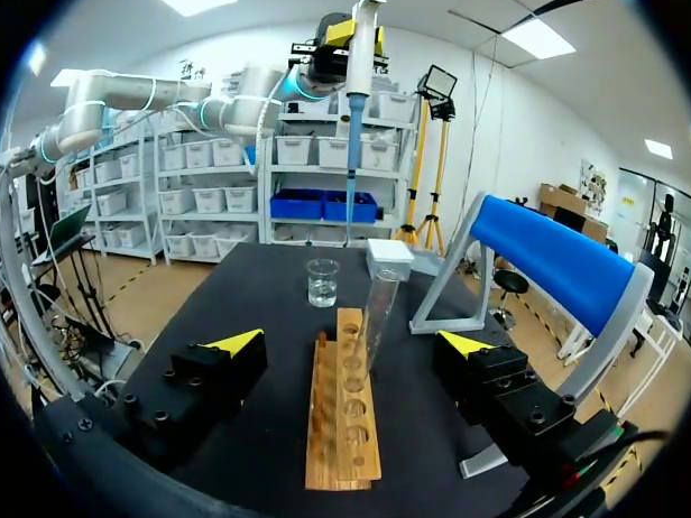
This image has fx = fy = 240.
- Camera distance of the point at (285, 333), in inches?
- Its depth is about 15.6 inches.
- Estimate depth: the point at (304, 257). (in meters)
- It's roughly 0.697 meters from the lens.
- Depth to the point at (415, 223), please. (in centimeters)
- Approximately 243.6 centimeters.
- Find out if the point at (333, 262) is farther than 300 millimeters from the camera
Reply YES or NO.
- YES
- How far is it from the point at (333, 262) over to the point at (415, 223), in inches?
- About 84.1 inches apart.
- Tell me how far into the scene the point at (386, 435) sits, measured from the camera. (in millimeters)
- The camera is 230 millimeters from the point at (386, 435).
